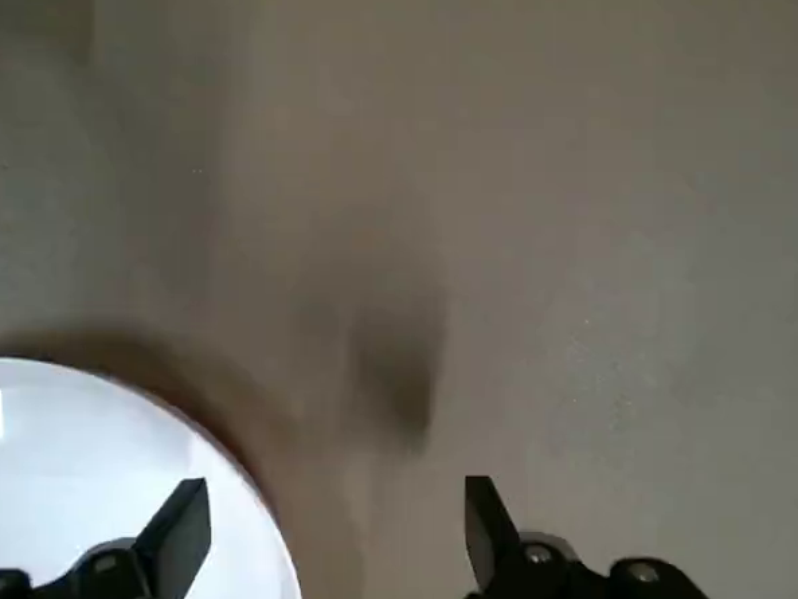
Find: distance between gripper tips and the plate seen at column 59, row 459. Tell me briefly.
The plate seen at column 59, row 459 lies roughly 4.0 inches from the fingertips.
